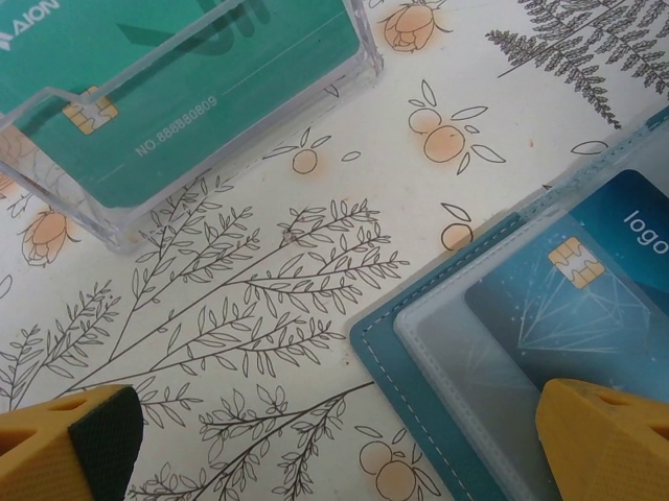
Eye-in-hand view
<question>hmm, the teal credit card seen at (575, 307)... left of my hand or right?</question>
<answer>right</answer>
<question>Checking: how far is the teal credit card seen at (575, 307) from my camera right now? Report lengths in centimeters. Round it. Just the number.</question>
<answer>10</answer>
